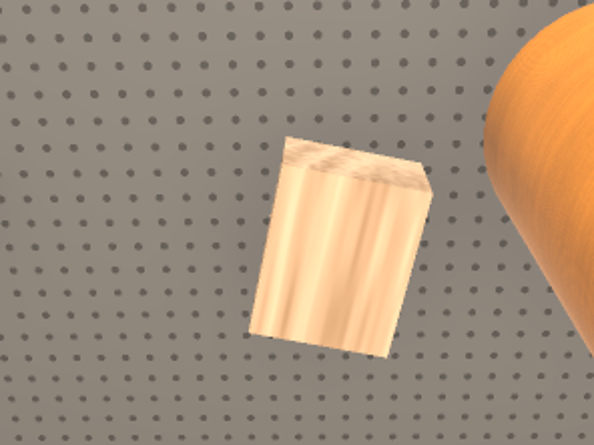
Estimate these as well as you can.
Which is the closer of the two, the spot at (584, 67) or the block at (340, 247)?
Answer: the spot at (584, 67)
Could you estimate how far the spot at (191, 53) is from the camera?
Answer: 22.7 cm
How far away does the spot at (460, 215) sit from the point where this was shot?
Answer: 24.5 cm
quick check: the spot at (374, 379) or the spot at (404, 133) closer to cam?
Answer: the spot at (404, 133)
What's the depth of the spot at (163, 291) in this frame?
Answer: 25.9 cm
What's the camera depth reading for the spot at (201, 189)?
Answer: 24.4 cm
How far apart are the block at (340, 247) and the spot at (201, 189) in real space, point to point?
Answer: 5.1 cm
